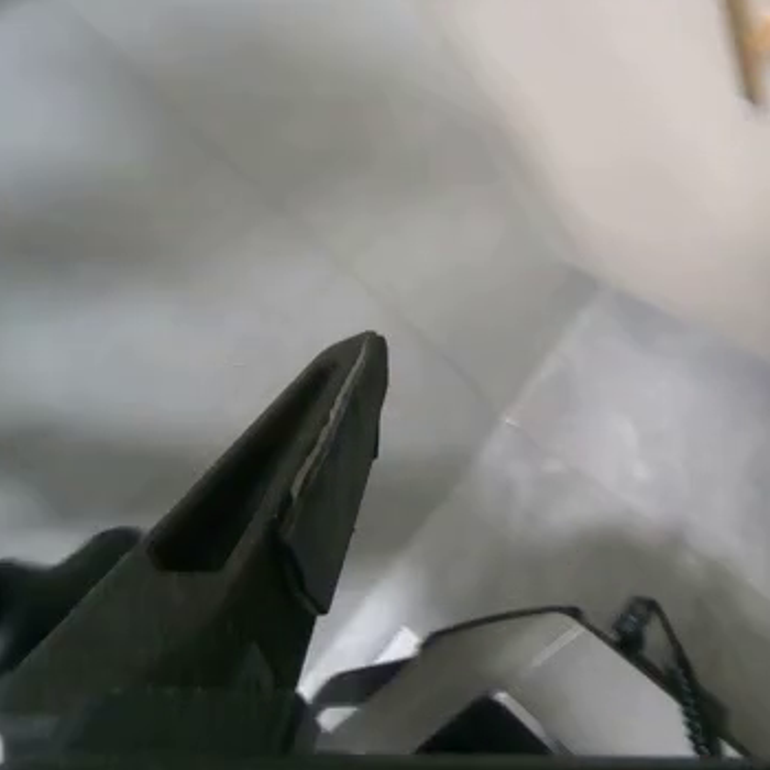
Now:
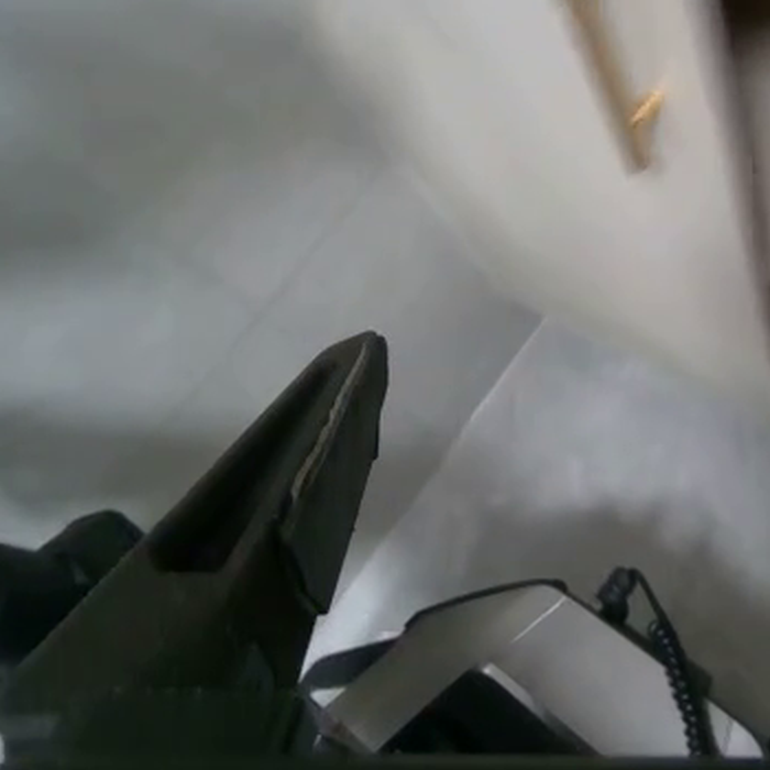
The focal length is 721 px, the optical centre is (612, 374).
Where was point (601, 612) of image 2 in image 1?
[617, 643]
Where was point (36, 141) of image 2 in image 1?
[119, 128]
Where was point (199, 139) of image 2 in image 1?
[268, 139]
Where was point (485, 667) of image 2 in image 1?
[497, 694]
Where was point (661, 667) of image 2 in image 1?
[676, 705]
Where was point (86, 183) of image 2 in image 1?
[159, 172]
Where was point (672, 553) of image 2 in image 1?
[690, 585]
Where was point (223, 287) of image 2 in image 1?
[272, 286]
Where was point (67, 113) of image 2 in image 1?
[151, 103]
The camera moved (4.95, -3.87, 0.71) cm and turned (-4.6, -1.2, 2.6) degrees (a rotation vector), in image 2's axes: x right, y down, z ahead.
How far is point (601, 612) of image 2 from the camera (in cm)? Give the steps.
Same point in image 1: (617, 643)
Lens distortion: small
Corrected for the turn = (617, 643) rotated by (4.6, 1.2, -2.6) degrees = (642, 578)
Disparity in x = 642 - 601 = 41 px
Pixels from centre = 642 - 612 = 30 px
Depth = (focal length * move right - pixels from centre * move ahead) / disparity = (721 * 4.95 - 30 * 0.71) / 41 = (3568.95 - 21.3) / 41 = 3547.65 / 41 = 86.5 cm
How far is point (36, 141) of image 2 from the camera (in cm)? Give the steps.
Same point in image 1: (119, 128)
Lens distortion: too large to triangulate
Depth: about 49.4 cm
